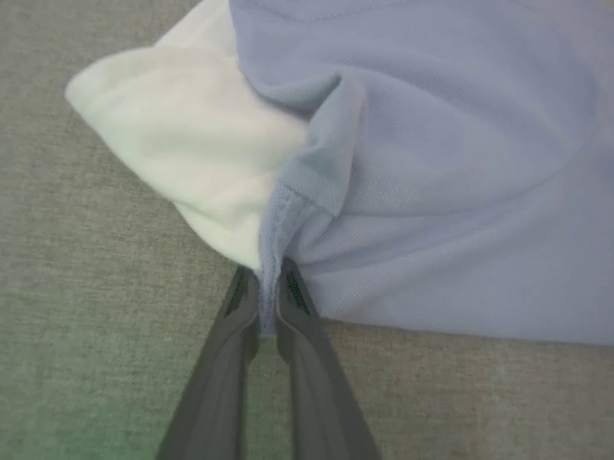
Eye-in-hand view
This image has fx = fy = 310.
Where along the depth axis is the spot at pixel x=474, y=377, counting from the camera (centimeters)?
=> Around 11.7cm.
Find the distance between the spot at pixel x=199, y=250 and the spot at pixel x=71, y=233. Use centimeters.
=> Around 3.7cm.
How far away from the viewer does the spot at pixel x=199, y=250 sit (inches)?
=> Around 3.8in.
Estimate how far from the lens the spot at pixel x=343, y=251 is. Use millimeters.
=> Around 105mm.
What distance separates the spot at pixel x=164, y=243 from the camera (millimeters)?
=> Around 94mm.
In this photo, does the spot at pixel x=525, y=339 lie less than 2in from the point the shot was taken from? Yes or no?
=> No.
